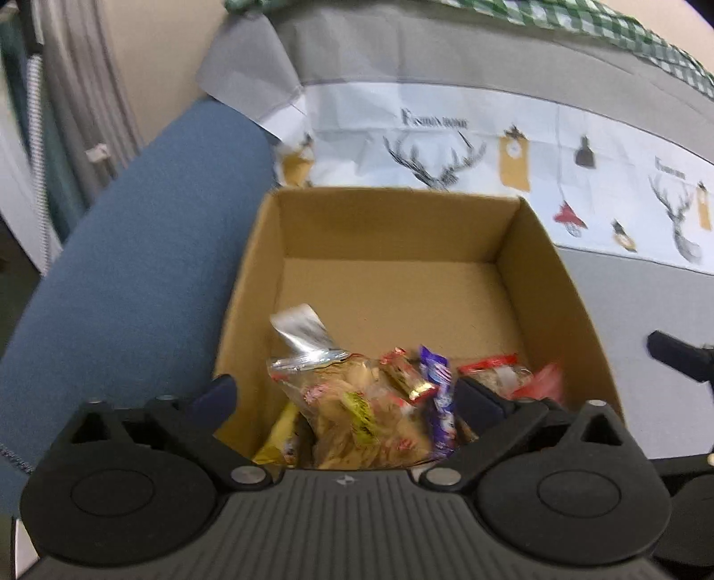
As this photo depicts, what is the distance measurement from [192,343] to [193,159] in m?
0.225

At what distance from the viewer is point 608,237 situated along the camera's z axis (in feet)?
1.522

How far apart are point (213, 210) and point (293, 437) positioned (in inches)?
8.87

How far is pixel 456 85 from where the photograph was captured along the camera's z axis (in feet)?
1.532

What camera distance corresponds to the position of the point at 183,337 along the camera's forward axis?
225mm

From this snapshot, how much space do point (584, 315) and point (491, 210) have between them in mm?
156

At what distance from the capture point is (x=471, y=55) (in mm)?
429

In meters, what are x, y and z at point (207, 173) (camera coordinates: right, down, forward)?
(-0.153, -0.136, 0.324)

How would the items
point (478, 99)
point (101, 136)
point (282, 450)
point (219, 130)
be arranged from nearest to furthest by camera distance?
1. point (282, 450)
2. point (219, 130)
3. point (478, 99)
4. point (101, 136)

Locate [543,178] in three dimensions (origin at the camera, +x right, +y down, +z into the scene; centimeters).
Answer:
(36.4, -22.3, 51.2)

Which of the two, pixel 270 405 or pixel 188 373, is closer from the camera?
pixel 188 373

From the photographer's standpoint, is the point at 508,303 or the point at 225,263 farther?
the point at 508,303

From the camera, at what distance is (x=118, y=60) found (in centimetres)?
53.5

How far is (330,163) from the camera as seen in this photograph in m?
0.542

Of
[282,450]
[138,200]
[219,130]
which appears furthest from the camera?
[219,130]

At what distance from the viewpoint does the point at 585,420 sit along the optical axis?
7.1 centimetres

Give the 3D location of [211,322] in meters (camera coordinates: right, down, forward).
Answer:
(-0.111, 0.020, 0.256)

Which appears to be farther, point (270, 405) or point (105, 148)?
point (105, 148)

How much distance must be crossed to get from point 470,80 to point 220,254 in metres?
0.501

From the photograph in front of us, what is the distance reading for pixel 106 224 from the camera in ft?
0.796

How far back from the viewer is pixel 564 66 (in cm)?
40.6

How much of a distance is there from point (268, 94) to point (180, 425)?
0.501 meters

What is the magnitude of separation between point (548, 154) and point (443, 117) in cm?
21.2
